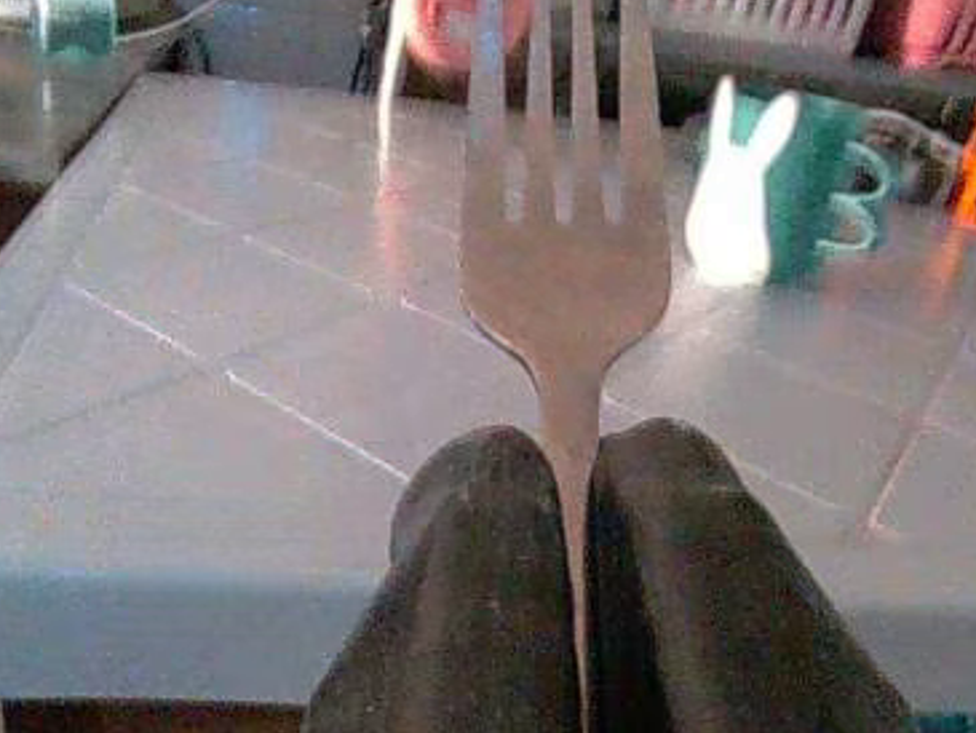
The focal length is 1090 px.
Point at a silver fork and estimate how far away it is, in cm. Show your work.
Pixel: (568, 292)
Endpoints: (469, 308), (664, 308)
Apparent size = 664 − 469 = 195 px
True size ≈ 2.2 cm
Distance = focal length × true size / apparent size = 1090 × 2.2 / 195 = 12.3 cm
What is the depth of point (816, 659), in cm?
6.5
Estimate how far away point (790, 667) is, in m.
0.06
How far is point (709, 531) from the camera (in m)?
0.08
